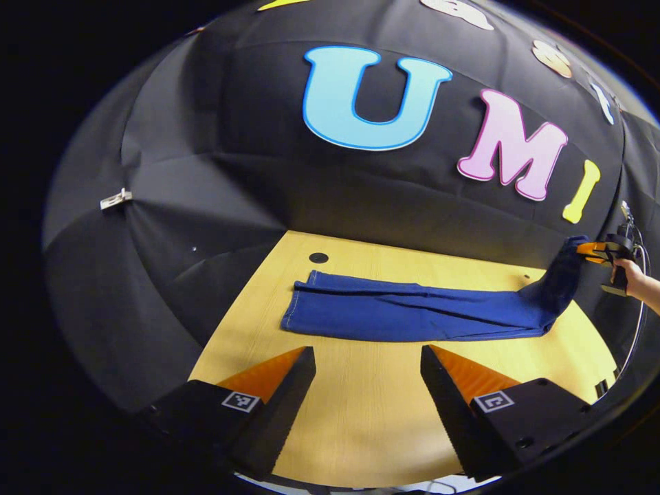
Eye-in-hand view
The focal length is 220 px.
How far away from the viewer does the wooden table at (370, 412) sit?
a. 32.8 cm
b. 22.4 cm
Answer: b.
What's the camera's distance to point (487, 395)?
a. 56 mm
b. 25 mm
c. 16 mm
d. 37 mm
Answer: a.
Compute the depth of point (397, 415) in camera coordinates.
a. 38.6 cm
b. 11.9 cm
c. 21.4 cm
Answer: c.
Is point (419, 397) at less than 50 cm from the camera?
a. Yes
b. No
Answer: a.
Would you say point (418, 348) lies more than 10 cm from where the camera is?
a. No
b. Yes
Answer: b.
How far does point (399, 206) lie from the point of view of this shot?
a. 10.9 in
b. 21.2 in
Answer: b.
